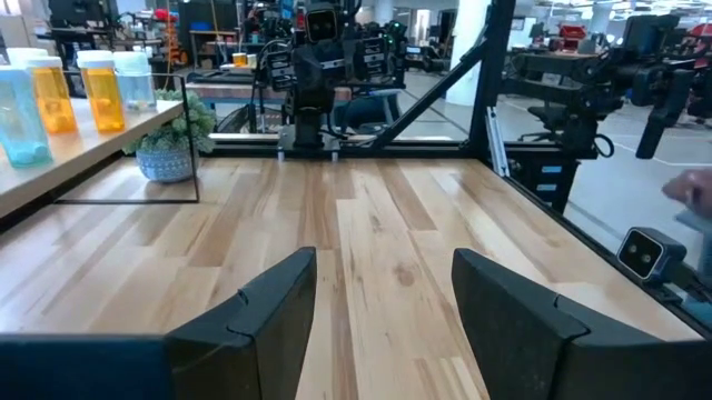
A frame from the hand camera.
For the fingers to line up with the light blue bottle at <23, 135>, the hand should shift 23.2 cm left.
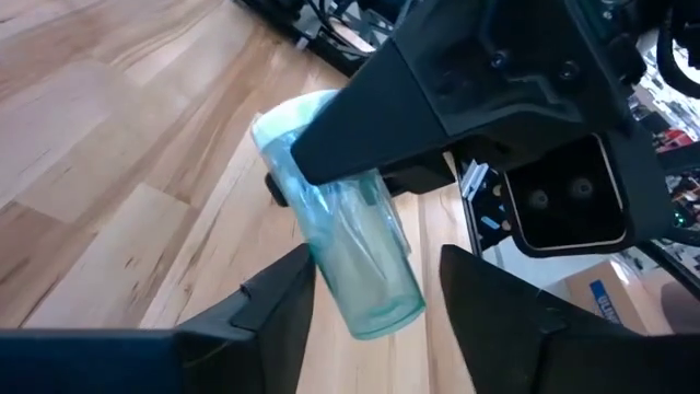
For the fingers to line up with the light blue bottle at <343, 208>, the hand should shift 1.3 cm left.
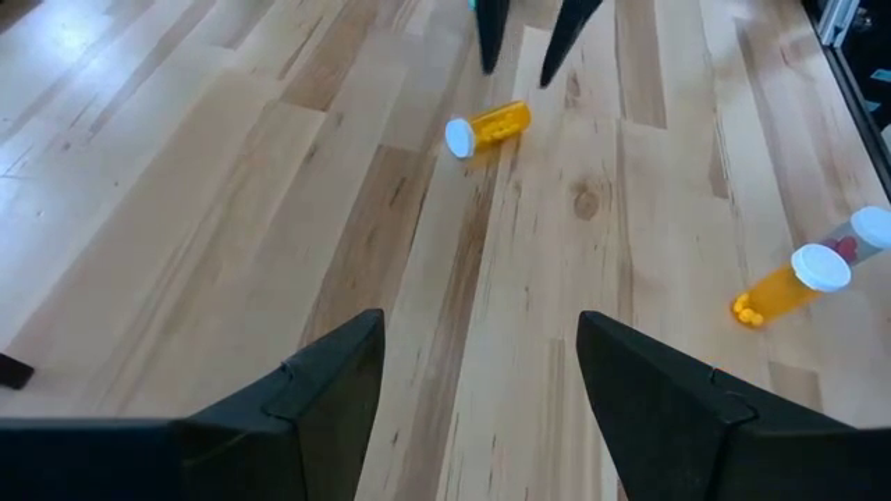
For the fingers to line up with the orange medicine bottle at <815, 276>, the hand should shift 18.2 cm right.
